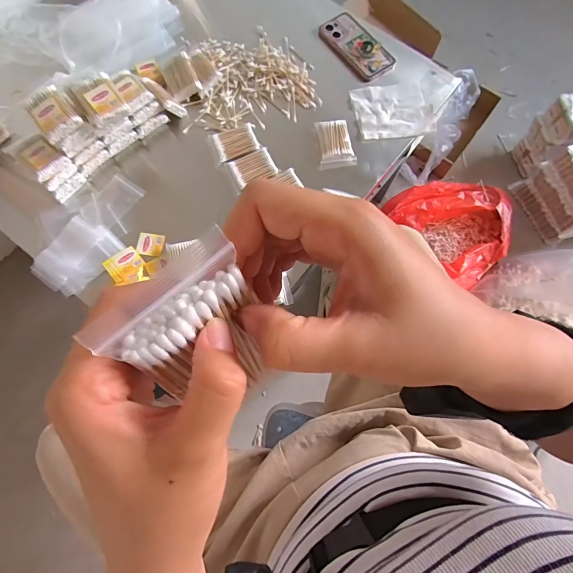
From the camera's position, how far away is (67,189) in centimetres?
60.7

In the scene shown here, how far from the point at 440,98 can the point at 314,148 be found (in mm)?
263

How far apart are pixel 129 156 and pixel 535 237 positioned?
3.717 feet

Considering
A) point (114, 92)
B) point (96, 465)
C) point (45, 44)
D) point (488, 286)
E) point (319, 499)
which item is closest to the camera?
point (96, 465)

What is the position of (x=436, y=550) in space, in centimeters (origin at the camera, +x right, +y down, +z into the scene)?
(8.1, 14.3, 19.7)

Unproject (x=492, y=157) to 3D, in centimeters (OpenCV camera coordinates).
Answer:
(69.3, -43.6, 122.5)

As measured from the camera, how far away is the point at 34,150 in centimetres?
57.0

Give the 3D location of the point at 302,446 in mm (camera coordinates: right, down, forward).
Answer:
(20, 199, 453)

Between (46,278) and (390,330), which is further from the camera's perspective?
(46,278)

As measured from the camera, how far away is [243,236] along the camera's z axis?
0.150m

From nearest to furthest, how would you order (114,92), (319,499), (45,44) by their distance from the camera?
(319,499) → (114,92) → (45,44)

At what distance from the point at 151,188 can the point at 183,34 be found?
31.1 centimetres

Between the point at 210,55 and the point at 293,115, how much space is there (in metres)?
0.197

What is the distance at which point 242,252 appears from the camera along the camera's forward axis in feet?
0.505

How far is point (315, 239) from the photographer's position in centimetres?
14.6

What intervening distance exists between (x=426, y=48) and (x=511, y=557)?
1354mm

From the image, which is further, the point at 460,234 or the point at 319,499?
the point at 460,234

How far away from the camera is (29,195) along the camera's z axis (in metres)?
0.756

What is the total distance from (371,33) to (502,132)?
28.34 inches

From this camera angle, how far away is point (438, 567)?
0.617 feet

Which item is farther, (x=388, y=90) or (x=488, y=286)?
(x=488, y=286)

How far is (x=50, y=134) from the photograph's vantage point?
537mm

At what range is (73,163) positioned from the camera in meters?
0.597
